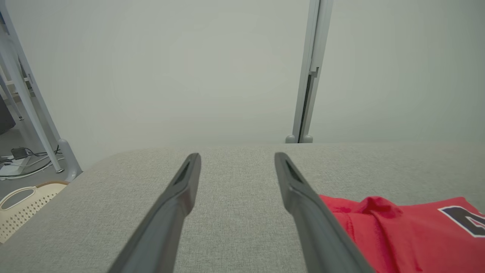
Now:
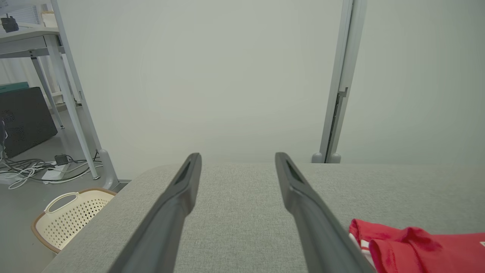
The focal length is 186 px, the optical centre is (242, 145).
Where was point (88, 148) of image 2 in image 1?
[47, 139]
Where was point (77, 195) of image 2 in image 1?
[34, 189]
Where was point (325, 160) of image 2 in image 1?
[298, 142]
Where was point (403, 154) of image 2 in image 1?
[372, 134]
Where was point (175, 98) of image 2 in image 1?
[138, 80]
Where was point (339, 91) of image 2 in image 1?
[310, 72]
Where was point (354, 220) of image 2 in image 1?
hidden
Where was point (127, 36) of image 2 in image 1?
[77, 9]
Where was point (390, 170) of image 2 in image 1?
[357, 147]
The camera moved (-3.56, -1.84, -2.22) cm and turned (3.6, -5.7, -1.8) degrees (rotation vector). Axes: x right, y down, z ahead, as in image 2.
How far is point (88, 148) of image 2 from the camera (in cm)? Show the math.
Match in image 1: (47, 139)
Lens distortion: too large to triangulate
Depth ≈ 100.5 cm
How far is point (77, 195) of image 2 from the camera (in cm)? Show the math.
Match in image 1: (34, 189)
Lens distortion: too large to triangulate
Depth ≈ 72.4 cm
